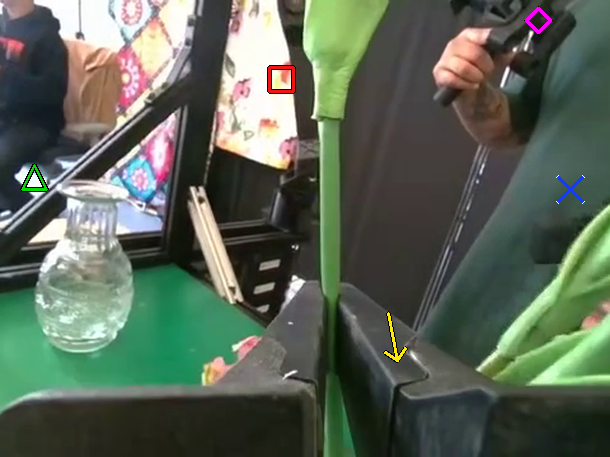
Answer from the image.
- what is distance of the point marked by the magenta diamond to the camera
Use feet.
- about 1.9 ft
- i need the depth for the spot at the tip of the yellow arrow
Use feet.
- about 0.2 ft
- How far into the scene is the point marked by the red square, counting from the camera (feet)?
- about 7.5 ft
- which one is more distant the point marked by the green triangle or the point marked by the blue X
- the point marked by the green triangle
